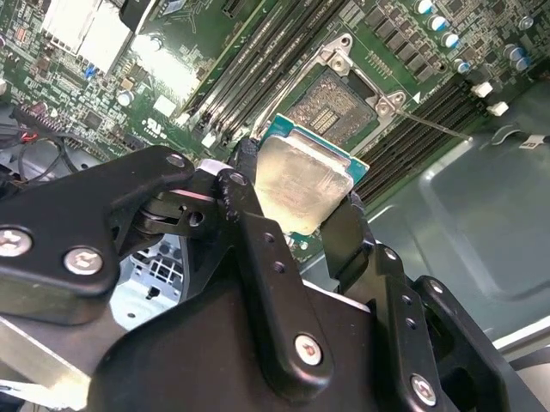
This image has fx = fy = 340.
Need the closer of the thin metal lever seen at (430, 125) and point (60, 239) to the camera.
Point (60, 239)

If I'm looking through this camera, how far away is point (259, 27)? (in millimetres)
214 mm

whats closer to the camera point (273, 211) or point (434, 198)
Point (273, 211)

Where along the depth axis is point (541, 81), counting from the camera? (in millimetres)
229 mm

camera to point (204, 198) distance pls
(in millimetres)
104 mm

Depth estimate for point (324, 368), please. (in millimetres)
60 mm

